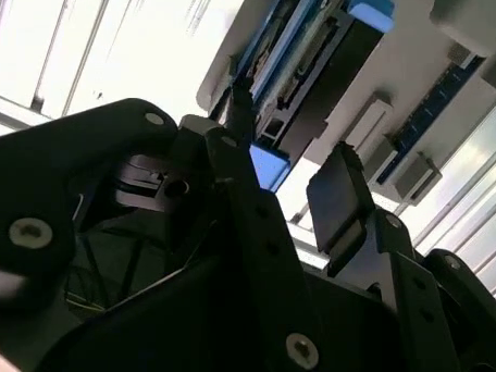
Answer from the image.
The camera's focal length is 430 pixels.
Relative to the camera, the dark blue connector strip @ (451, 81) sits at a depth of 12.3 inches.
